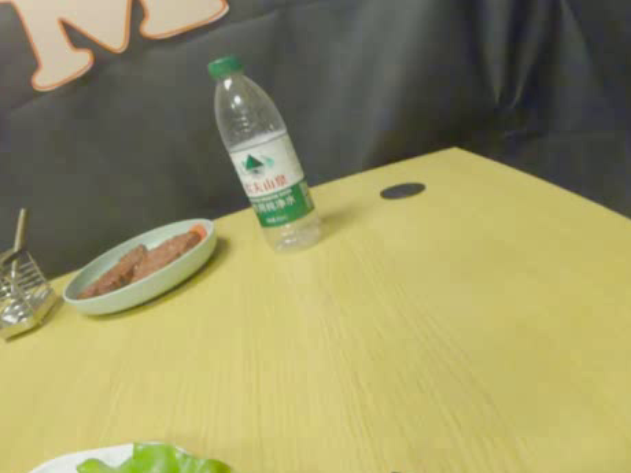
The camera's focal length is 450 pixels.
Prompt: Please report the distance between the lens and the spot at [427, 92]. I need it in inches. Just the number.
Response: 28.6

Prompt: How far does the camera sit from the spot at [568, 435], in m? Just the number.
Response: 0.159

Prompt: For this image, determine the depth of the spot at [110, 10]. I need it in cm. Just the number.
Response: 66.7

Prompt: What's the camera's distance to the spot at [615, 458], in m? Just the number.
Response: 0.136

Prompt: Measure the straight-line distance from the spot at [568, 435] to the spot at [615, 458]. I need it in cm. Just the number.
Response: 2.7

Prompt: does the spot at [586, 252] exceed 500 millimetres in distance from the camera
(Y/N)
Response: N

